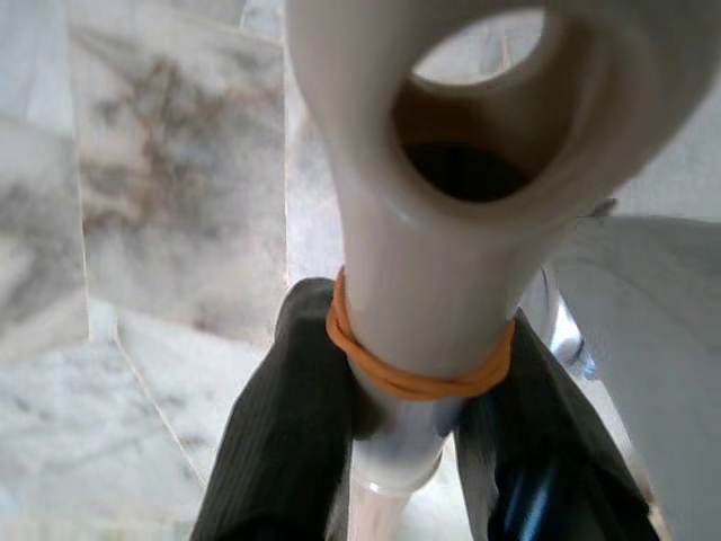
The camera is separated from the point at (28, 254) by 0.74 metres.
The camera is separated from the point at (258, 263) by 0.70 metres.
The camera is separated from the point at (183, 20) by 0.65 metres.
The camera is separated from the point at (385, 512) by 0.11 metres.
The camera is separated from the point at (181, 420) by 0.76 metres.
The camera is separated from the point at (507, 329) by 0.06 metres.
